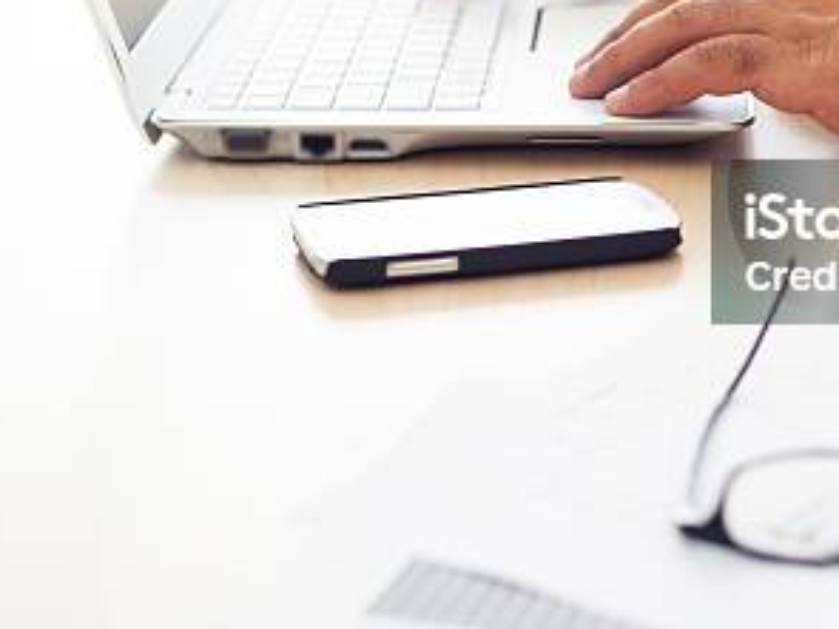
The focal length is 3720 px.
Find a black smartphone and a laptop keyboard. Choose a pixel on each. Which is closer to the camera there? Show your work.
Black smartphone: at (482, 231), depth ~ 116.0 cm
Laptop keyboard: at (365, 38), depth ~ 136.8 cm
Compare the depths: 116.0 < 136.8
Closer: black smartphone
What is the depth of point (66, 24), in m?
1.451
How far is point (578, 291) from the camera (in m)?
1.136
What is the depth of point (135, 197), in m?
1.229
